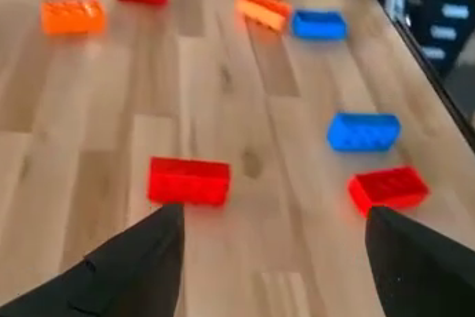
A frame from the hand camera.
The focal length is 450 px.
1. in the photo, does the blue block @ (364, 133) have to go down or up to get to the red block @ (186, 181)?
down
2. In the wrist camera image, does the blue block @ (364, 133) need to be moved right or left to be at the red block @ (186, 181)?
left
3. Does the blue block @ (364, 133) measure less than 2.5 cm in width? Write 1 for yes and 0 for no.
0
4. Is the red block @ (186, 181) too wide to fit between gripper fingers that open to 7.8 cm? Write 1 for yes and 0 for no.
0
